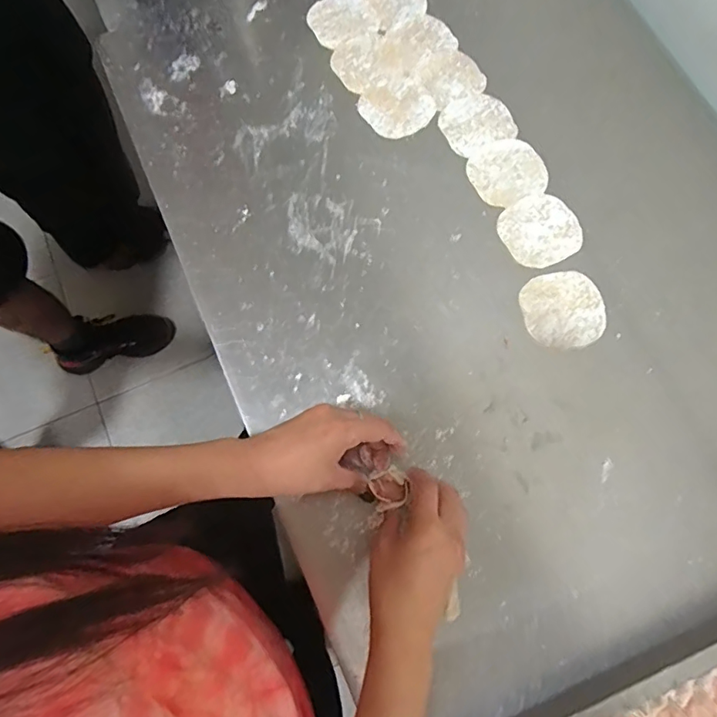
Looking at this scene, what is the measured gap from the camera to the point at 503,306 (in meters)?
0.515

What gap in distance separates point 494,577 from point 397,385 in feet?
0.617

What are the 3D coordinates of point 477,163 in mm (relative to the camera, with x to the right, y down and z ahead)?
(130, -213, 559)

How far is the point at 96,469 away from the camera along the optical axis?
346mm

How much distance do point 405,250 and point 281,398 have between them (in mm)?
201

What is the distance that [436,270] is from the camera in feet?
1.734

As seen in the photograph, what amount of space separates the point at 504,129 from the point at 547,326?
0.234 metres

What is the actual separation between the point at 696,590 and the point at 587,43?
0.589 meters

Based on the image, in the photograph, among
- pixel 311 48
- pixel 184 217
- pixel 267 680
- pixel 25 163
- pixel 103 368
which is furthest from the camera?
pixel 103 368

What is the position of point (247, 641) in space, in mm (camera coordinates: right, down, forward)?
(-76, 194, 350)

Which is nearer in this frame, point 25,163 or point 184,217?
point 184,217

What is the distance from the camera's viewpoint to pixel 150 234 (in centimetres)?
134.2

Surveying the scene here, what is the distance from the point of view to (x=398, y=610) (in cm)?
35.8

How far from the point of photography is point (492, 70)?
0.606 metres

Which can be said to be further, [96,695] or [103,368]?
[103,368]

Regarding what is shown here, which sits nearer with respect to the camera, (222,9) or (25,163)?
(222,9)

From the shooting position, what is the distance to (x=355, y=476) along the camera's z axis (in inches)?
16.99

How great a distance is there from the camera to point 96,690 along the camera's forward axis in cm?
17.5

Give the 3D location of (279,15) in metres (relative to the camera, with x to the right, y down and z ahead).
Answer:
(-0.095, -0.414, 0.618)

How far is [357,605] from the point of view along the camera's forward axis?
0.439 m

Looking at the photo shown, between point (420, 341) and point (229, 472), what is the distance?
226 millimetres

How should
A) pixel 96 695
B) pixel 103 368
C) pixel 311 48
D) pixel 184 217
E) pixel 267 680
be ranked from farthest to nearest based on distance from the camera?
pixel 103 368
pixel 311 48
pixel 184 217
pixel 267 680
pixel 96 695

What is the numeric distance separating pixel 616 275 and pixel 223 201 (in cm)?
41.7
